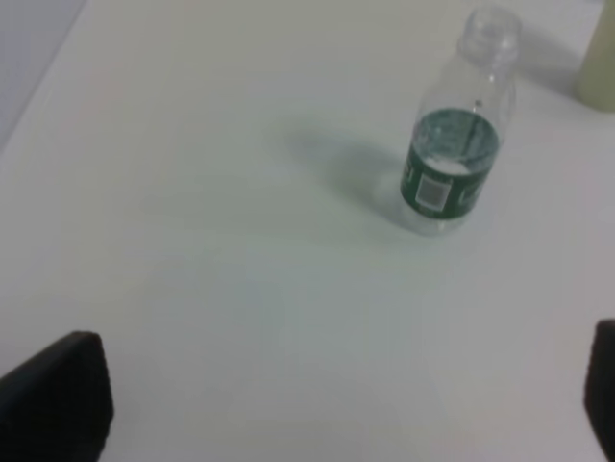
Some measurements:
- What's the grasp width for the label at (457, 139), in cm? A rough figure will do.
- 5 cm.
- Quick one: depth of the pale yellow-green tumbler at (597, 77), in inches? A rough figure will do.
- 20 in.
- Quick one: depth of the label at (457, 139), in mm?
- 362 mm.
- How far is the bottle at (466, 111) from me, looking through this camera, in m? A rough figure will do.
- 0.35 m.
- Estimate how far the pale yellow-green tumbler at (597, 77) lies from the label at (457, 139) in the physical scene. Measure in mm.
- 221 mm.
